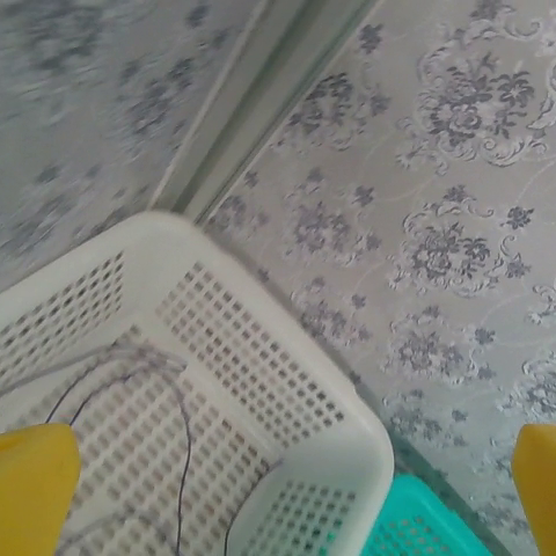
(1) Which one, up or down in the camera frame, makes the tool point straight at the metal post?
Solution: Looks like up.
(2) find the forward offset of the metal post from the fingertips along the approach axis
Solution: 19.8 centimeters or so.
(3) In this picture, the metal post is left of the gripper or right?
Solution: Left for the metal post.
